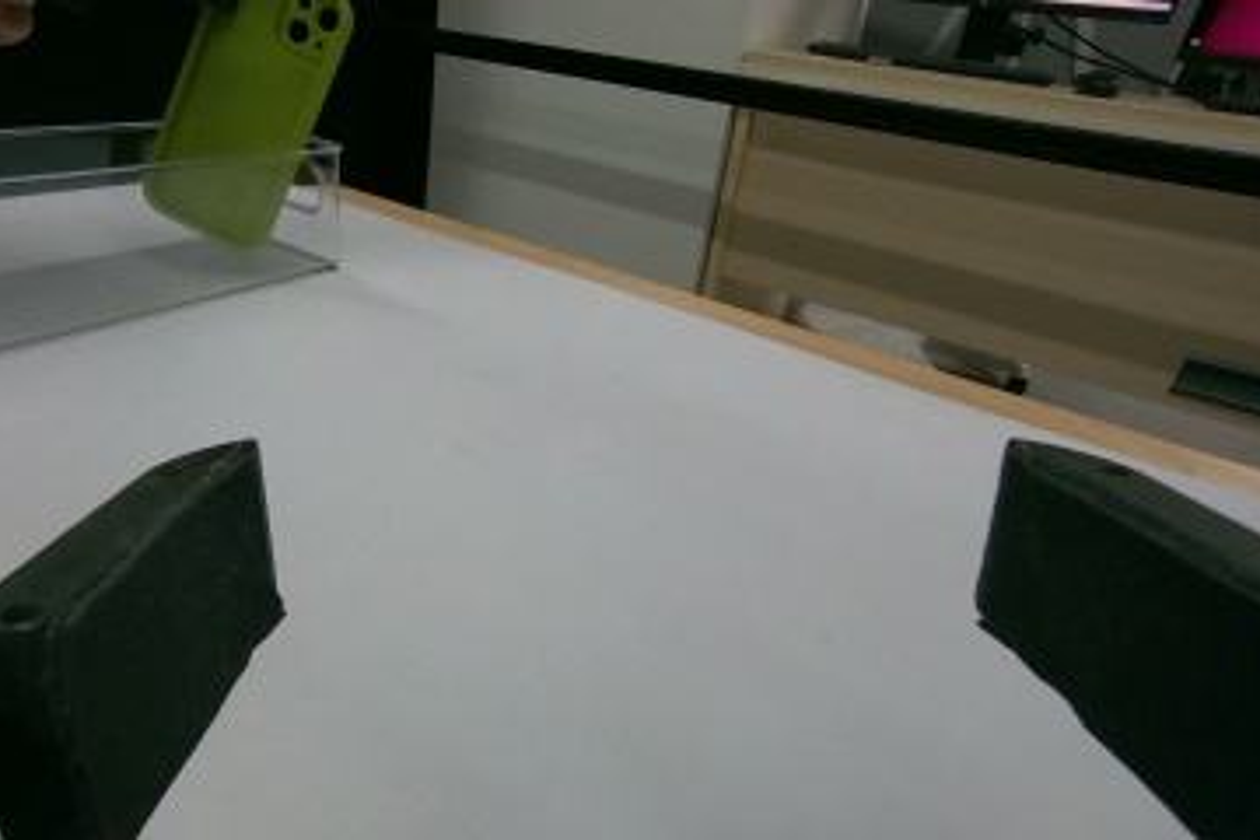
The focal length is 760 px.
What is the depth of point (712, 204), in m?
1.496
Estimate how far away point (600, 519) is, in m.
0.273
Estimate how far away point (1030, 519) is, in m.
0.088
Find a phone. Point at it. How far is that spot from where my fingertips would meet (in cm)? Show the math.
Where the fingertips would meet: pixel (618, 463), depth ≈ 11.2 cm
Phone: pixel (264, 57), depth ≈ 41.4 cm
Forward = object depth - fingertip depth = 41.4 - 11.2 = 30.2 cm
Right of the fingertips ≈ -17.0 cm
Down from the fingertips ≈ -20.4 cm
Distance = sqrt(forward^2 + right^2 + down^2) = sqrt(30.2^2 + (-17.0)^2 + (-20.4)^2) = 40.2 cm
